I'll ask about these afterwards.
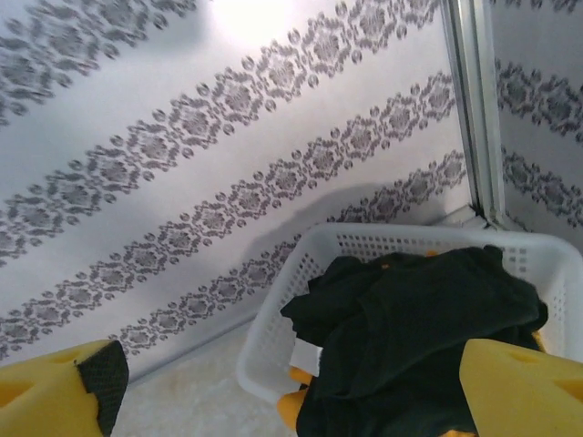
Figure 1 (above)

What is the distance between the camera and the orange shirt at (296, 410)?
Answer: 15 inches
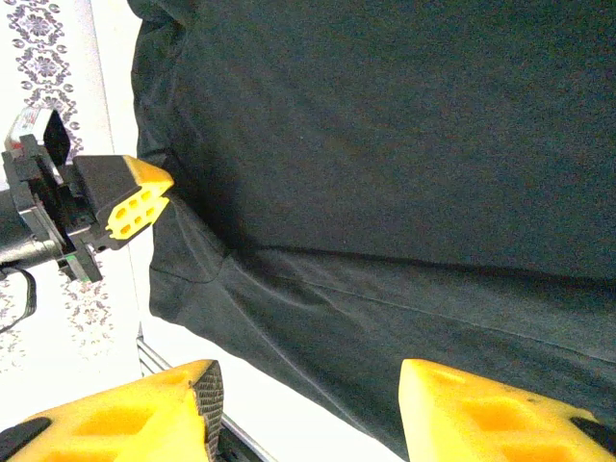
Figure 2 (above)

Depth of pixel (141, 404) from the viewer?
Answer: 3 inches
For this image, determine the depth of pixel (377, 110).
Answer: 9 inches
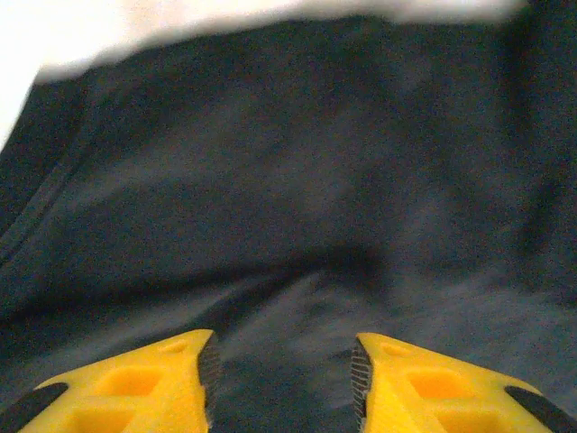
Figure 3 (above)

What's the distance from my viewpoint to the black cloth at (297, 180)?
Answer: 6 inches
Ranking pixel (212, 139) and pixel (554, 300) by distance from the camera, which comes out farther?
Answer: pixel (554, 300)
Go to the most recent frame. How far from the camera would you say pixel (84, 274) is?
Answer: 6 inches
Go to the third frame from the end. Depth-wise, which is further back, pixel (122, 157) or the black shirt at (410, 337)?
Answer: pixel (122, 157)
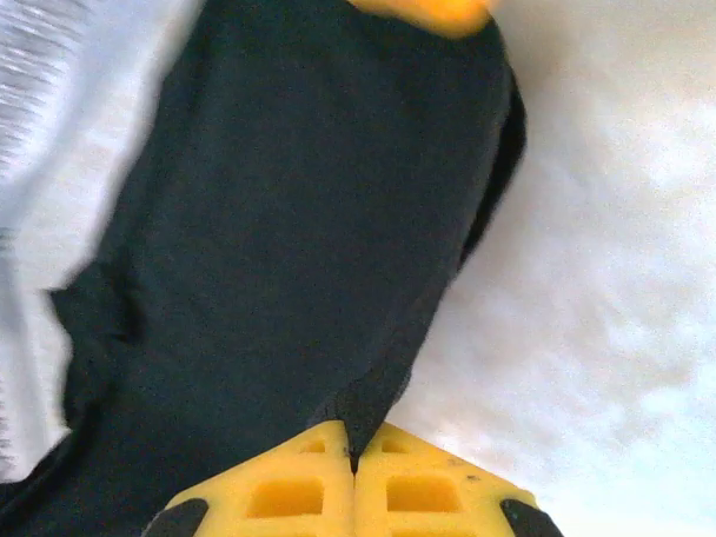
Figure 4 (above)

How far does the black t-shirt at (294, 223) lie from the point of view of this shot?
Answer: 12 inches
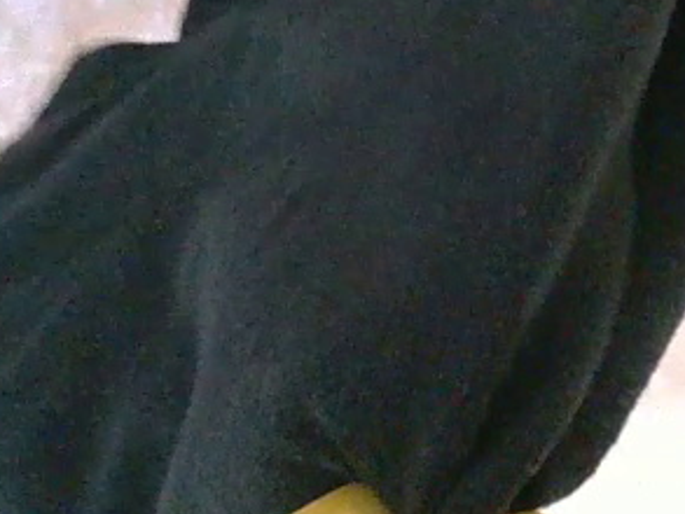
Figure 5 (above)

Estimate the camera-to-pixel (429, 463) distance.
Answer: 4 inches
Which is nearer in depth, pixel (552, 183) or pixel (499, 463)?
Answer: pixel (499, 463)
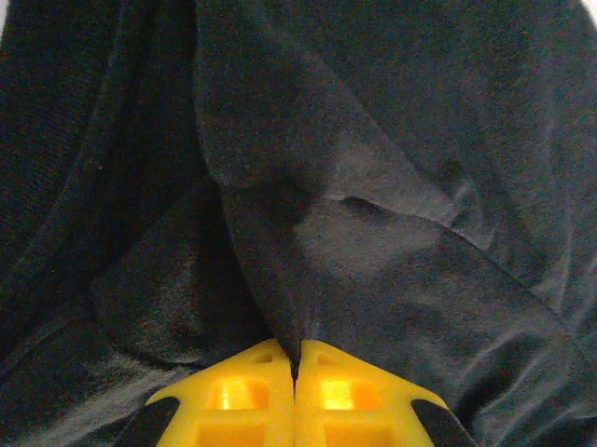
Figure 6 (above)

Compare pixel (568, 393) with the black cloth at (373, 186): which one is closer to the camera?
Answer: the black cloth at (373, 186)
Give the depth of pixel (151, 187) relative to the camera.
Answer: 4 inches
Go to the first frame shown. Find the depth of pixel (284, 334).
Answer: 19 inches
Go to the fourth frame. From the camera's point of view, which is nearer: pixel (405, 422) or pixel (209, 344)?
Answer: pixel (405, 422)
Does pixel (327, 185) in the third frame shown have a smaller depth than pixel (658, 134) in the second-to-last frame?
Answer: yes
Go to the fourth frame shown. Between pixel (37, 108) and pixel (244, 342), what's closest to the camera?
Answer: pixel (244, 342)
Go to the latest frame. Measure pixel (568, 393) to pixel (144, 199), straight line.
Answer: 7 inches
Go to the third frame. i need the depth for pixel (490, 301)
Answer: 8 inches
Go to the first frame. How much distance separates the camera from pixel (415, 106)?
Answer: 19 inches
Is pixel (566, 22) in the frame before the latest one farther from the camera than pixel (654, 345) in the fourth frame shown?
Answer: no
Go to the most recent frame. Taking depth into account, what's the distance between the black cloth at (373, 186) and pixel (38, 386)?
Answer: 4 inches
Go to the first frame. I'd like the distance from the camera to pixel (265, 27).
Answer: 15 inches
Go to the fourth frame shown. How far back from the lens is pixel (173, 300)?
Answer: 16 inches
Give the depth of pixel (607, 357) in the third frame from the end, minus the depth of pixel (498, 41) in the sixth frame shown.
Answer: 4 inches
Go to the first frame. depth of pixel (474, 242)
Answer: 17 inches
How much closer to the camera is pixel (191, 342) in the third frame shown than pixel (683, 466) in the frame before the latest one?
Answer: 8 inches
